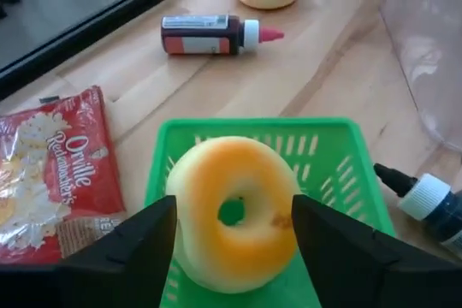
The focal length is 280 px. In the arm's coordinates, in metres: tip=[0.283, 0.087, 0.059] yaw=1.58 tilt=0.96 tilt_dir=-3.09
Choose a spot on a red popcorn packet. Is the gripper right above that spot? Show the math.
Red popcorn packet: at (38, 185)
Spot straight below the gripper: (236, 232)
Offset right in the picture ≈ -0.132 m
Offset up in the picture ≈ 0.044 m
Picture right, in the arm's axes = (cos(yaw), sin(yaw)) = (cos(1.58), sin(1.58)) = (-0.009, 1.000)
Picture up, in the arm's axes = (-sin(yaw), cos(yaw)) = (-1.000, -0.009)
Move = offset right · picture right + offset up · picture up = -0.132 · (-0.009, 1.000) + 0.044 · (-1.000, -0.009) = (-0.043, -0.132) m
Goal = tip + move = (0.283, 0.087) + (-0.043, -0.132) = (0.240, -0.045) m
Distance to move = √((-0.043)² + (-0.132)²) = 0.139 m
Lined up (within 0.02 m)? 0.139 ≥ 0.02, so no
